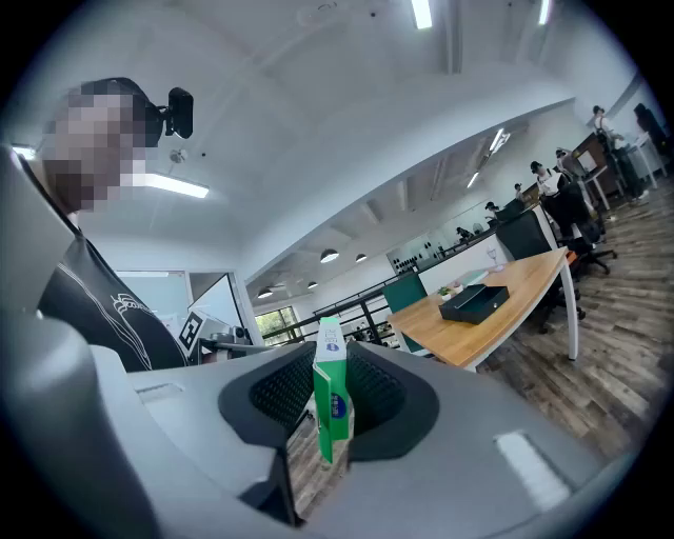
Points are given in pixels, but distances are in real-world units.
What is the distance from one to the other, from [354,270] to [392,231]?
7.712 feet

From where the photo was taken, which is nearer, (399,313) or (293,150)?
(399,313)

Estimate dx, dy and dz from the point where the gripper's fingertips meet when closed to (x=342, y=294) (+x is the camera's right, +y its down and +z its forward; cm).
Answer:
(26.3, 121.6, 705.8)

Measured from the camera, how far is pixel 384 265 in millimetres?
6481

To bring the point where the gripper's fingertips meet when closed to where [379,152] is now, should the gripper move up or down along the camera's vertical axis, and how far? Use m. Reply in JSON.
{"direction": "up", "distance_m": 1.592}

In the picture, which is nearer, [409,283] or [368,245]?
[409,283]

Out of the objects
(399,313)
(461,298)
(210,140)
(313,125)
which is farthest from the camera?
(313,125)

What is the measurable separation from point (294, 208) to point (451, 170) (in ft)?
17.49

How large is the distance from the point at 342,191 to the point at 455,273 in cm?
169.9

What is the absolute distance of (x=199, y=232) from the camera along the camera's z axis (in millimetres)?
2353

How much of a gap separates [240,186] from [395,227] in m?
5.80

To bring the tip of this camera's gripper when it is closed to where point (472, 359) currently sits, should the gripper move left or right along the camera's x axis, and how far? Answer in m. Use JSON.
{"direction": "right", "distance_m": 0.418}

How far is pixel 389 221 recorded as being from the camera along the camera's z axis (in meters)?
6.53

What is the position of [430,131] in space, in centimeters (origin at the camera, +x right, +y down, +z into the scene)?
(121.9, -177.8, 152.6)

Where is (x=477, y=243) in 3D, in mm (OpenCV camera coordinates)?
(1456, -236, 1326)

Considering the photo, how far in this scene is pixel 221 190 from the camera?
2.32 metres

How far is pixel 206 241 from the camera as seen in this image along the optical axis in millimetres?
2428

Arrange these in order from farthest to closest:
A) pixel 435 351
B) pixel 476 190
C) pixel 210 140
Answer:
pixel 476 190 → pixel 210 140 → pixel 435 351

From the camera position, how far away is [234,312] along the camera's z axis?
1256 mm

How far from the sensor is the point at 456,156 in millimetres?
3514

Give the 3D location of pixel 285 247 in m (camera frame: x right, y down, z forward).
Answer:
(-0.799, -0.290, 2.402)

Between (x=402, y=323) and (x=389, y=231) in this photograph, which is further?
(x=389, y=231)

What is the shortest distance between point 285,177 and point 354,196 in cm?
141.0

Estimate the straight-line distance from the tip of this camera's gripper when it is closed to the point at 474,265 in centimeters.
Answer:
188.0

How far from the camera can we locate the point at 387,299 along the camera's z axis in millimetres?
1762

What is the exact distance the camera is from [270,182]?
2634mm

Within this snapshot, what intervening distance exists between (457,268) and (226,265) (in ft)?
11.46
